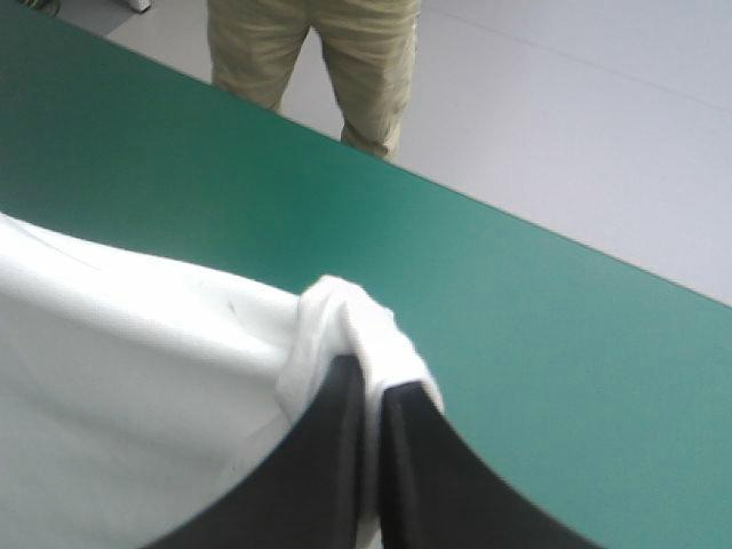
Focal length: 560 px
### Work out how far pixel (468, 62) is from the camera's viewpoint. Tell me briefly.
2.21 m, roughly.

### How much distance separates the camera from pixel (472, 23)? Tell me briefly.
That's 2.38 m.

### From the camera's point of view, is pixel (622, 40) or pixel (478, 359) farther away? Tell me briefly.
Pixel (622, 40) is further.

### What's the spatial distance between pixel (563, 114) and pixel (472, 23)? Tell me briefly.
Roughly 0.62 m in a straight line.

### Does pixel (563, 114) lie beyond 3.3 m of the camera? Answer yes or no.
no

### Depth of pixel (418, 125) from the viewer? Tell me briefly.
I'd estimate 1.98 m.

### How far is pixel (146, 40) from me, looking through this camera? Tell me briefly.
Roughly 2.24 m.

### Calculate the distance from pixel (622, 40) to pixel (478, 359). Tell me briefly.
My estimate is 2.28 m.

